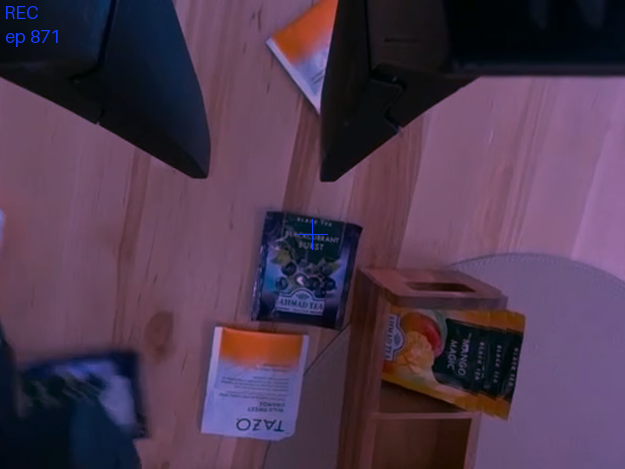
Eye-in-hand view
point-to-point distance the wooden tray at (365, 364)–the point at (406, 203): 0.113 meters
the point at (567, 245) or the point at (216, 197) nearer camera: The point at (216, 197)
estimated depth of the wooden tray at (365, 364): 0.278 meters
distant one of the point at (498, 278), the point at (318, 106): The point at (498, 278)
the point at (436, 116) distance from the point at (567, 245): 0.145 meters
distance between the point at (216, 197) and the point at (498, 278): 0.215 meters
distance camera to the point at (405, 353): 0.269 meters
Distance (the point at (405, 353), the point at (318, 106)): 0.167 meters
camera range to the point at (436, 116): 0.292 meters
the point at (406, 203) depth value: 0.299 meters
